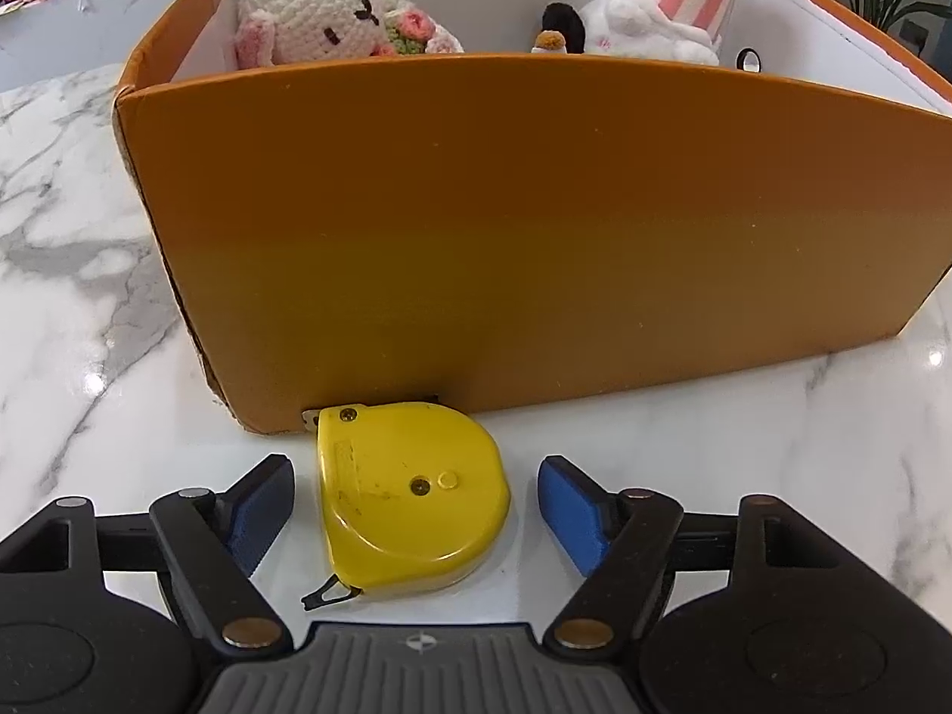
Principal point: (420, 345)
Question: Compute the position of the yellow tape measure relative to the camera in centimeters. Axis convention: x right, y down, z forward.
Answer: (-0.1, 3.8, 12.4)

